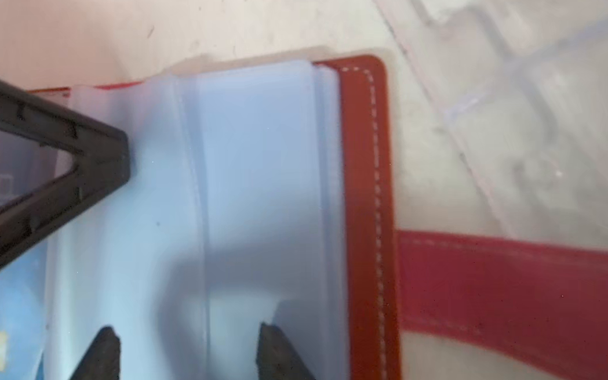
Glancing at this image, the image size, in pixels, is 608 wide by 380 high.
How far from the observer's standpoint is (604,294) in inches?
4.09

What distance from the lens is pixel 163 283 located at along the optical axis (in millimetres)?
107

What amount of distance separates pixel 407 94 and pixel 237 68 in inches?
1.81

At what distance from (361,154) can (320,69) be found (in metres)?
0.023

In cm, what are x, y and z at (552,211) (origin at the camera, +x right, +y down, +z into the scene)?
(5.0, 0.3, 10.5)

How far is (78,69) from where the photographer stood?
0.393 feet

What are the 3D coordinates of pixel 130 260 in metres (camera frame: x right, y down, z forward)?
(-0.050, 0.020, 0.108)

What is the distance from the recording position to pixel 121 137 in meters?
0.103

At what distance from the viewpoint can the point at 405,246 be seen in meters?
0.106

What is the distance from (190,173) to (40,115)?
0.042m

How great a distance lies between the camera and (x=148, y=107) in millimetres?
108

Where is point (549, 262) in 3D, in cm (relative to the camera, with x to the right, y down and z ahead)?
(4.9, 1.3, 10.5)

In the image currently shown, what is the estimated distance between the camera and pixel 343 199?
10.3 cm

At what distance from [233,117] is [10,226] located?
61 mm

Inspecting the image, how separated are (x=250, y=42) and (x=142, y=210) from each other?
2.24 inches

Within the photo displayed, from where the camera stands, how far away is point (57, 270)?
0.358 ft

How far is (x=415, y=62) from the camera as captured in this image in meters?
0.108

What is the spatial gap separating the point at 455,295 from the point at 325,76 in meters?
0.055
